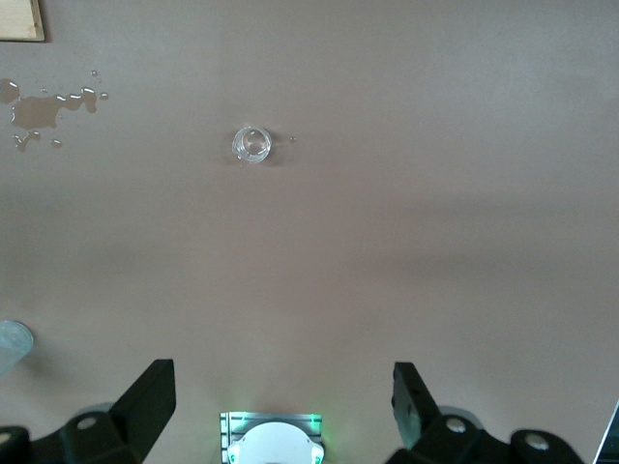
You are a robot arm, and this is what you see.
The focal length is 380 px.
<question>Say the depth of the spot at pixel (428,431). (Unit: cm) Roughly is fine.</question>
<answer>11</answer>
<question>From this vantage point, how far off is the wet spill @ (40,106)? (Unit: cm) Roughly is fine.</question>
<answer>54</answer>
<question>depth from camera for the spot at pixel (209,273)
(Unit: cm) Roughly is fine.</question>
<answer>62</answer>
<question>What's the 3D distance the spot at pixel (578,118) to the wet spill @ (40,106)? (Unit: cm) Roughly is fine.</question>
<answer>79</answer>
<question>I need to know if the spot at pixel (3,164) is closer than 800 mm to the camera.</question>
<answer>yep</answer>
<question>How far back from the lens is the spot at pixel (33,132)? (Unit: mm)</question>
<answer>547</answer>
